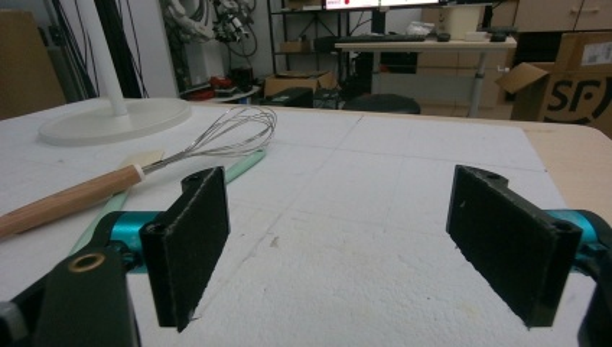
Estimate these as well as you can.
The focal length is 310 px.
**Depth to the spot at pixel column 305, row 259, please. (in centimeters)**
Roughly 19.2 cm

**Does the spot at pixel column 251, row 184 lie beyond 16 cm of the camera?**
Yes

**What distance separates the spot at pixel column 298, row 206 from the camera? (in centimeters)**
Roughly 24.6 cm

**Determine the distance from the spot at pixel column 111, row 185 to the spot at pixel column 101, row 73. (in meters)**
Roughly 0.281 m

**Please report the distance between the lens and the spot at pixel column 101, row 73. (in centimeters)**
Roughly 45.1 cm

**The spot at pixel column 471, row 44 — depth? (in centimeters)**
Roughly 130.4 cm

